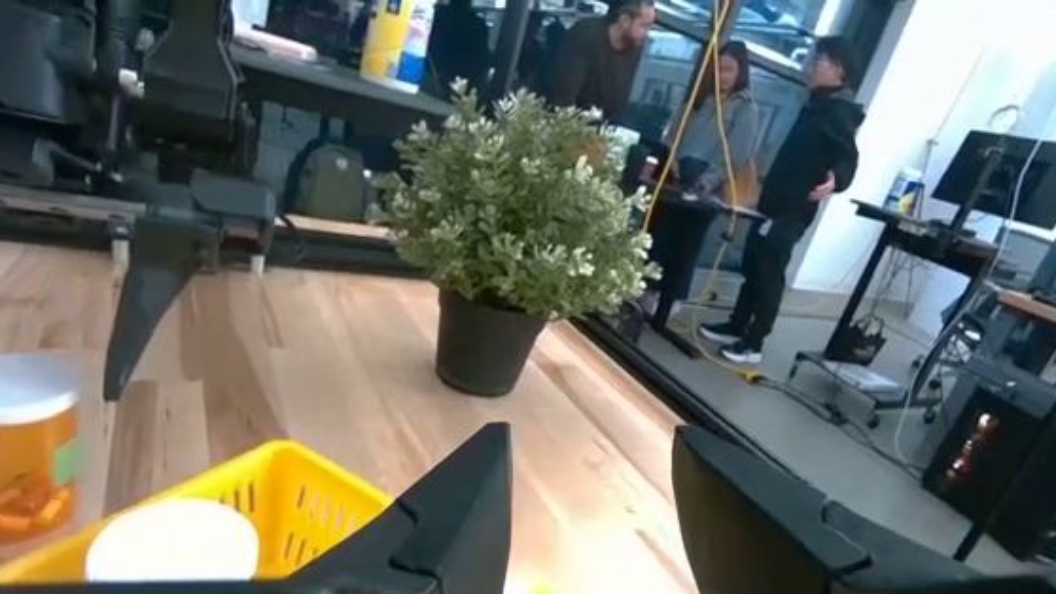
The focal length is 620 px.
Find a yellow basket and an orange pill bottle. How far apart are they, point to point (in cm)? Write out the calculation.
Yellow basket: pixel (307, 502), depth ≈ 25.8 cm
Orange pill bottle: pixel (4, 396), depth ≈ 23.1 cm
Gap in the image plane ≈ 11.5 cm
Depth gap = 25.8 - 23.1 = 2.7 cm
Straight-line distance = √(gap in the image plane² + depth gap²) = √(11.5² + 2.7²) = 11.8 cm
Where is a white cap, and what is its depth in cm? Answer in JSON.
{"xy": [184, 540], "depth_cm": 18.9}
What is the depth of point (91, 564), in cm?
17.2
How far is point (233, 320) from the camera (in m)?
0.472
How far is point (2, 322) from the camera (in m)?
0.385
